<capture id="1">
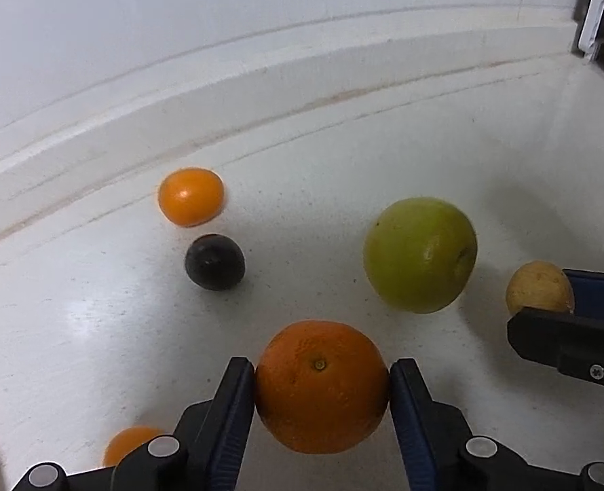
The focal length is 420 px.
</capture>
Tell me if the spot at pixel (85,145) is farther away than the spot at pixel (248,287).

Yes

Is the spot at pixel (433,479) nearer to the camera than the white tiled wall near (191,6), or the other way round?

The spot at pixel (433,479)

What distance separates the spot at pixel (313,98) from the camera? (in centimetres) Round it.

29 centimeters

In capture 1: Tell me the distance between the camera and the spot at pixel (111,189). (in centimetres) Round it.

25 centimeters

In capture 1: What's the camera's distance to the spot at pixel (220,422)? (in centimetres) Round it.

9 centimeters

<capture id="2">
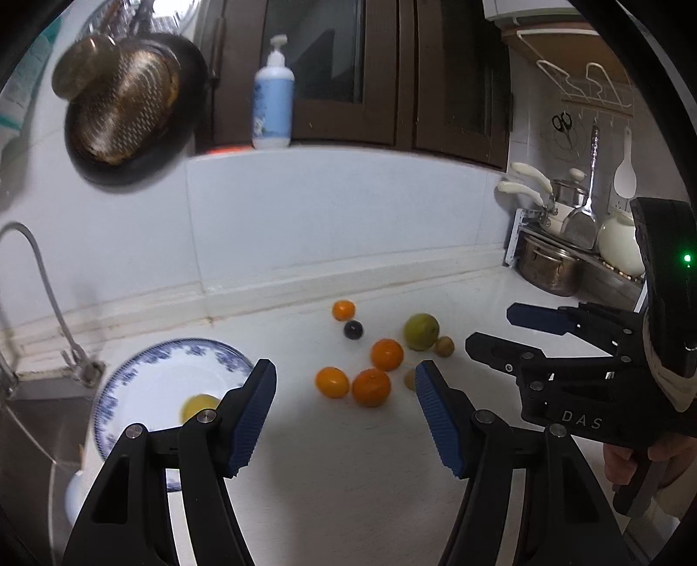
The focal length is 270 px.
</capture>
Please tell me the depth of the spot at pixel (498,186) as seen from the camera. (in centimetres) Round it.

51 centimeters

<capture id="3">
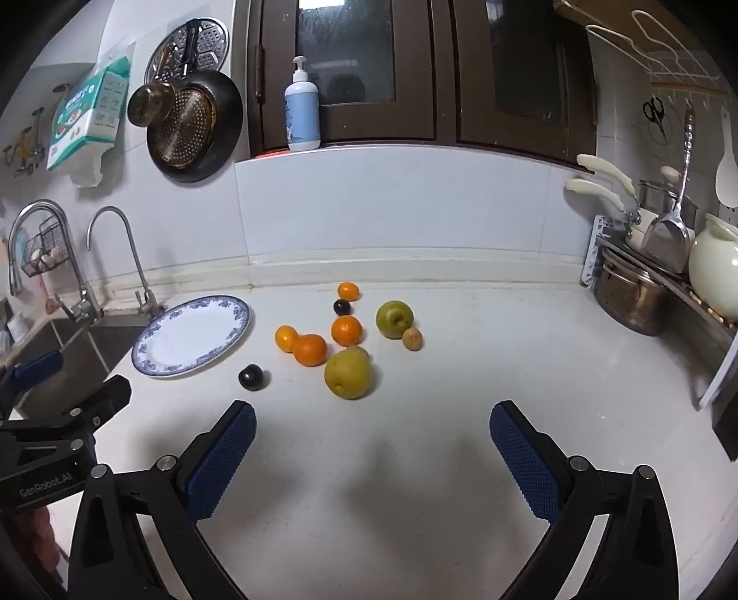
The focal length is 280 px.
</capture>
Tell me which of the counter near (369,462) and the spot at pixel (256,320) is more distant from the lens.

The spot at pixel (256,320)

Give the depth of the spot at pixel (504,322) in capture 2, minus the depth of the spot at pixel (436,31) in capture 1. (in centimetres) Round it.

11 centimeters

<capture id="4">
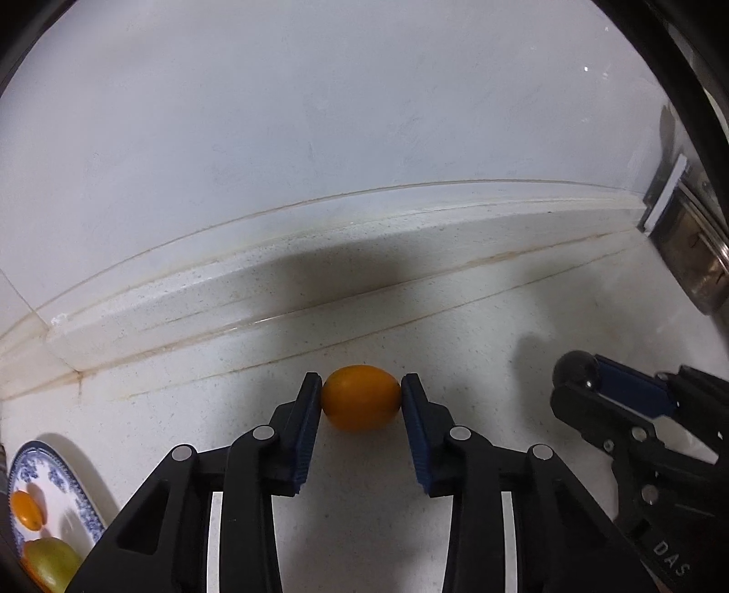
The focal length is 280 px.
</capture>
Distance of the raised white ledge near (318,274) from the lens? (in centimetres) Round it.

15 centimeters

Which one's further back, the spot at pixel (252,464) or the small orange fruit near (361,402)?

The small orange fruit near (361,402)

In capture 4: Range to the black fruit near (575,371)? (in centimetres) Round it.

10 centimeters

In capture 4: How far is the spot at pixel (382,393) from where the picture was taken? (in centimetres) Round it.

11 centimeters

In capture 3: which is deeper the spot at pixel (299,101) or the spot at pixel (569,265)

The spot at pixel (569,265)

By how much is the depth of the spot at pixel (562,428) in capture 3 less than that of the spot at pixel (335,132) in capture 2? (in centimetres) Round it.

17 centimeters

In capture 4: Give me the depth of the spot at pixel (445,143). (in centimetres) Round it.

12 centimeters

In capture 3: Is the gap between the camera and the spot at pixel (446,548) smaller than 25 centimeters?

Yes

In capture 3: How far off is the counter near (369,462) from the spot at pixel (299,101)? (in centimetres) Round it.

52 centimeters

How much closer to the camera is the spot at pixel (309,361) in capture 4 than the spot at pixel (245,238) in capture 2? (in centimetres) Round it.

22 centimeters

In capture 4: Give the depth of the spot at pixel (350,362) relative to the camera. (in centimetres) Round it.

15 centimeters

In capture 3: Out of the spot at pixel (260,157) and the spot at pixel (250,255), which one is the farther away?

The spot at pixel (250,255)

